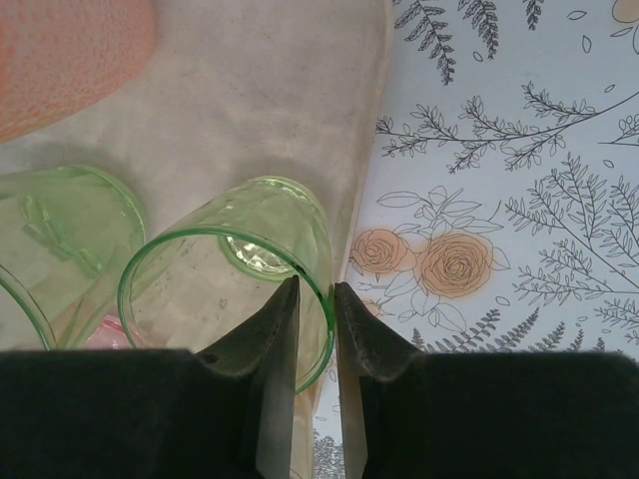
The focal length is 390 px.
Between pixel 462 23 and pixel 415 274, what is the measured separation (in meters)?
0.12

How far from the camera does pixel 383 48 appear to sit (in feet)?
0.53

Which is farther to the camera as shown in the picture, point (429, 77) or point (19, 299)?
point (429, 77)

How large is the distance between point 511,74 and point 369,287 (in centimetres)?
12.2

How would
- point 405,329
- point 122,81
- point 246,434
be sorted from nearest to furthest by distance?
point 246,434 → point 122,81 → point 405,329

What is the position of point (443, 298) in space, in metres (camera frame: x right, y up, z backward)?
(0.067, -0.034, -0.216)

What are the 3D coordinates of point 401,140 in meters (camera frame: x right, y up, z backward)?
(0.037, 0.045, -0.180)

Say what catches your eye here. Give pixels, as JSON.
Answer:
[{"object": "green glass", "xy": [225, 289]}]

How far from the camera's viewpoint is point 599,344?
0.22 m

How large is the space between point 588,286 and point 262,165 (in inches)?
7.17

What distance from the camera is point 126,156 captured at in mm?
189

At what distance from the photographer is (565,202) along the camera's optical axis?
188 mm

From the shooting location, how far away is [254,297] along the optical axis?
0.21m

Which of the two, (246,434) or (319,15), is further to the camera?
(319,15)

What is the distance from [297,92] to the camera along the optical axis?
17.1 centimetres

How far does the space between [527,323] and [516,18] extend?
155 millimetres

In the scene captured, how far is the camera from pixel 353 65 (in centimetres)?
16.5

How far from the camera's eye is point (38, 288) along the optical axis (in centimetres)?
12.2
